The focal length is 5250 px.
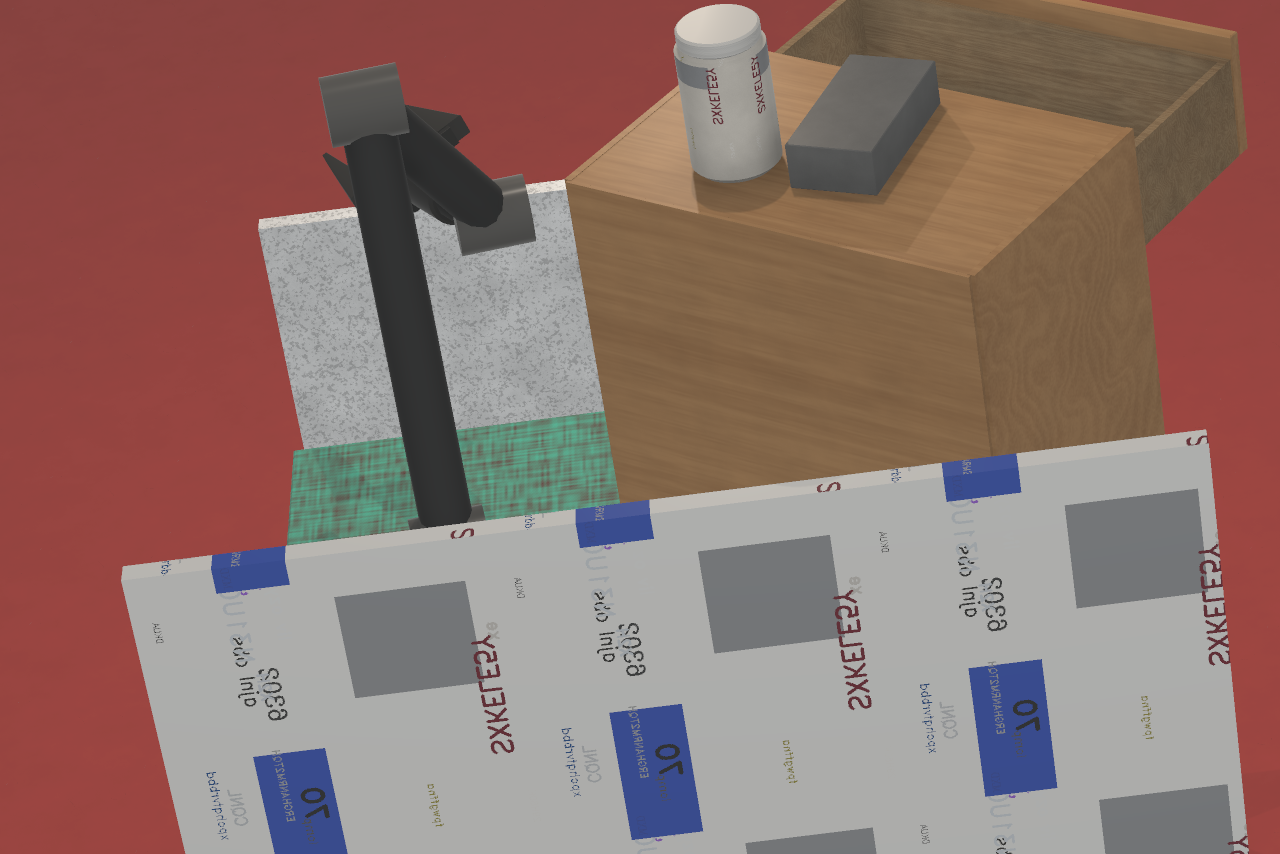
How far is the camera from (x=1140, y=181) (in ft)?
14.737

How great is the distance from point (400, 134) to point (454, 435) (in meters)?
0.285

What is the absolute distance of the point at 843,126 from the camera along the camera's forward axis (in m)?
4.421

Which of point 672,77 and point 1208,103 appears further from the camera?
point 672,77

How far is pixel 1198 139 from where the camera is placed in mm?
4560

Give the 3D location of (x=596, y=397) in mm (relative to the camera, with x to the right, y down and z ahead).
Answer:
(-44, -30, 5321)

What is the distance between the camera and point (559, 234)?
5.217 metres

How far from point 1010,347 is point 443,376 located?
597mm

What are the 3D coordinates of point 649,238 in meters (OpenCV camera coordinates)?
(0.008, -0.161, 4.471)

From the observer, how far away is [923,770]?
4230 mm

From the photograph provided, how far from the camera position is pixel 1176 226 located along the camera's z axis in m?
6.703

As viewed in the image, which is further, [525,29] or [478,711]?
[525,29]

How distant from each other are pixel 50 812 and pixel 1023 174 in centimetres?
197.3

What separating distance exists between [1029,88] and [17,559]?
2.091m

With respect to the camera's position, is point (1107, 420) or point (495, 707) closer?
point (495, 707)

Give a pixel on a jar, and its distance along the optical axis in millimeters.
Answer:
[727,93], 4400 millimeters

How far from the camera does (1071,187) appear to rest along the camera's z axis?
437.1 centimetres

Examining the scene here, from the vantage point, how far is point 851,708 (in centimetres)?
419.6
